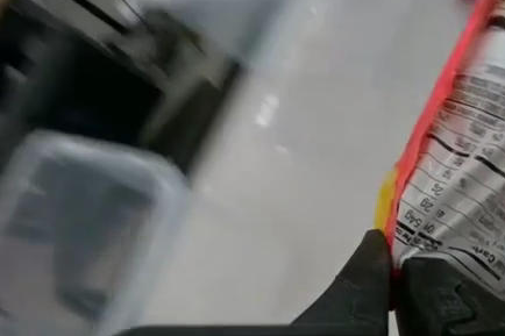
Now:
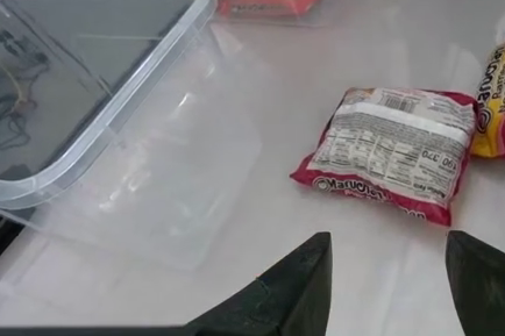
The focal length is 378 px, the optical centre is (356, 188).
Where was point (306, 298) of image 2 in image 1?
on the gripper
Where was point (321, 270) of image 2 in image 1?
on the gripper
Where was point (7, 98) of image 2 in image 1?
out of view
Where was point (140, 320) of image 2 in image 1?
[332, 121]
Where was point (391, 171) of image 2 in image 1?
out of view
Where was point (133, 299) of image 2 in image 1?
[325, 108]
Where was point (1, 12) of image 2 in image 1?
out of view
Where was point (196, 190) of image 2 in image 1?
[363, 26]
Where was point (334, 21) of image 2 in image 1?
out of view
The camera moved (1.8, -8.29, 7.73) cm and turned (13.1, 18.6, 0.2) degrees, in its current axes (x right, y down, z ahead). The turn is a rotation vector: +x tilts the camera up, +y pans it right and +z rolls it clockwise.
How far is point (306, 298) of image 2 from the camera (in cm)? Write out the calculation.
In image 1: it moves with the camera, so can't triangulate
Depth by eye ≈ 7.4 cm
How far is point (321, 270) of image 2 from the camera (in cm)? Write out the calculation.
In image 1: it moves with the camera, so can't triangulate
Depth by eye ≈ 8.8 cm
